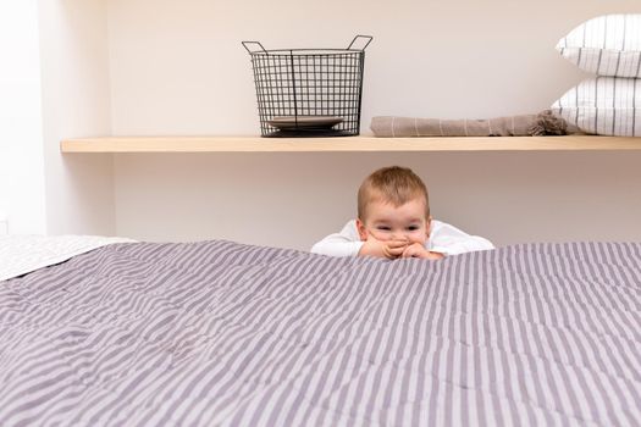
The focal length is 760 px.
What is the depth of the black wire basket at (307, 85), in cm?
200.4
